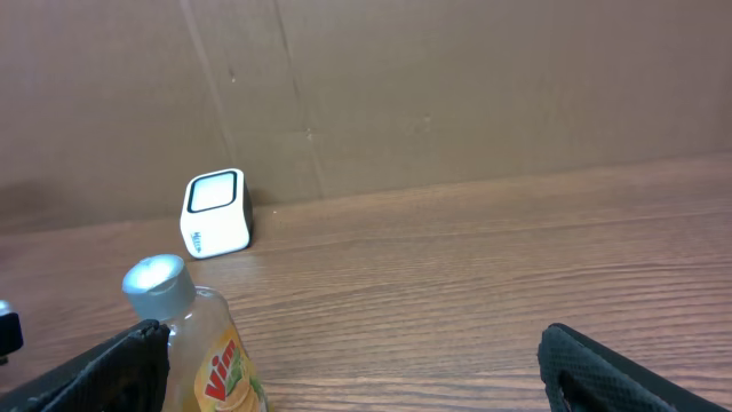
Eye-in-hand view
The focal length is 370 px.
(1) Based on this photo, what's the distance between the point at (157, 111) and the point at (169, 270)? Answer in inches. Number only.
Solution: 21.1
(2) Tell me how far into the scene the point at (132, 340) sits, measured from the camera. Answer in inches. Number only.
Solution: 3.2
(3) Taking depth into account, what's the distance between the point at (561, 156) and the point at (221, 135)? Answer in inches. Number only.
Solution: 21.9
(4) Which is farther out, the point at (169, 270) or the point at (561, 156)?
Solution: point at (561, 156)
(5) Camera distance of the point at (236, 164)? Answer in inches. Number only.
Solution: 25.7
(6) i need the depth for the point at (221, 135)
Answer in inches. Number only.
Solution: 24.9
